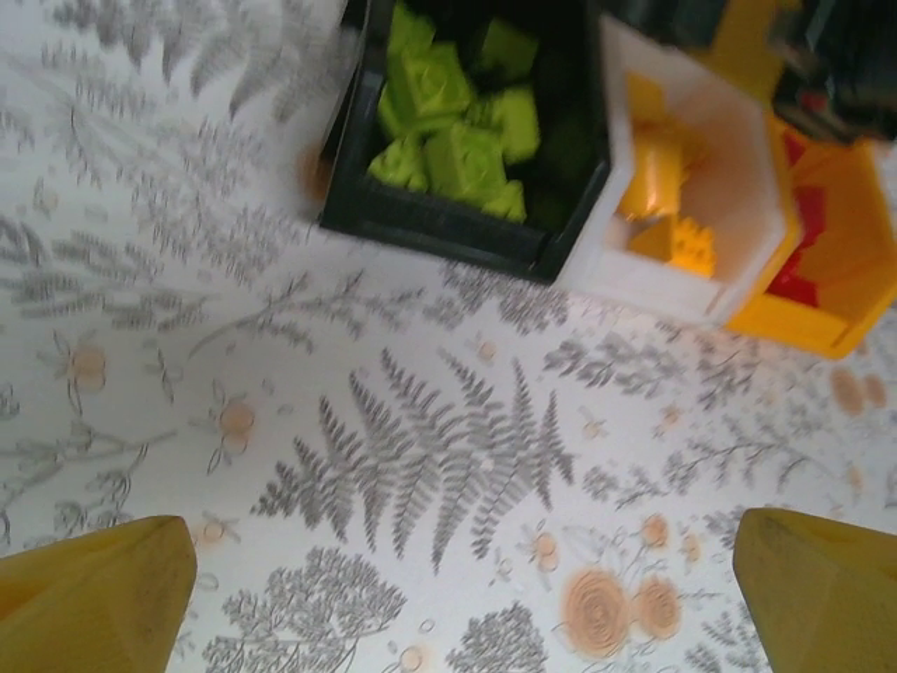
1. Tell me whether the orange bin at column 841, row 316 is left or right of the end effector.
right
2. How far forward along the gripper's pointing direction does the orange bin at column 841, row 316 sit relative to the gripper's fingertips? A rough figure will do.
approx. 28 cm
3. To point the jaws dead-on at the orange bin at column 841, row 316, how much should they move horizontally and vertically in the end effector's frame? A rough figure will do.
right: 27 cm / down: 8 cm
